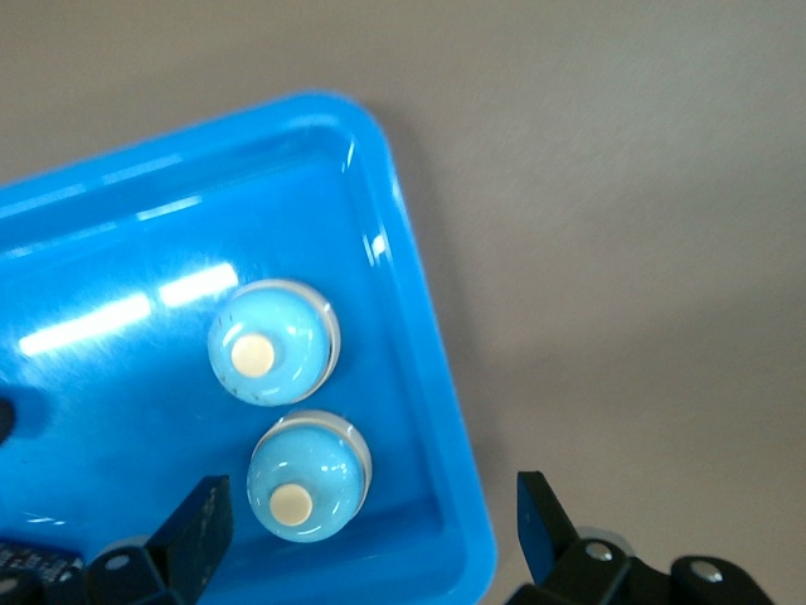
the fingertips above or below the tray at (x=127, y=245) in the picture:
below
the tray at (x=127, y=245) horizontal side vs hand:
left
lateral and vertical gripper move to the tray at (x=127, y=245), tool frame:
0.137 m to the left, 0.080 m up
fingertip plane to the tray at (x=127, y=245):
0.107 m
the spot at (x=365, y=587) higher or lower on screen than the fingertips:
lower
